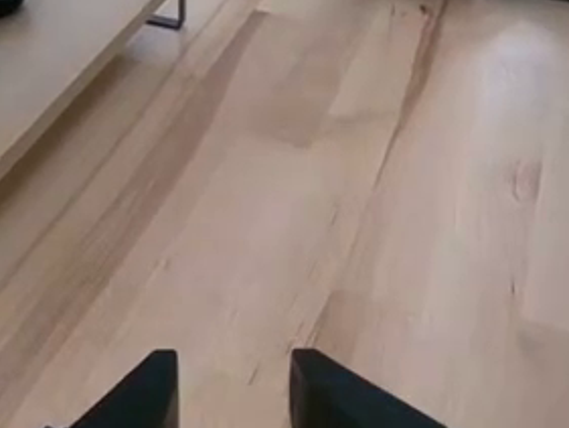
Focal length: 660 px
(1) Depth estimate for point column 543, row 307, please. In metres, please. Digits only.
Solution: 0.365
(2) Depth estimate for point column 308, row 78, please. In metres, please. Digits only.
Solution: 0.493
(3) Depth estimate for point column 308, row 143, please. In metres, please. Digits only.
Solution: 0.441
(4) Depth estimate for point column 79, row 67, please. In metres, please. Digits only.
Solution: 0.397
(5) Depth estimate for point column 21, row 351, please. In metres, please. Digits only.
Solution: 0.304
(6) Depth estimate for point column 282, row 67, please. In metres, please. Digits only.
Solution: 0.499
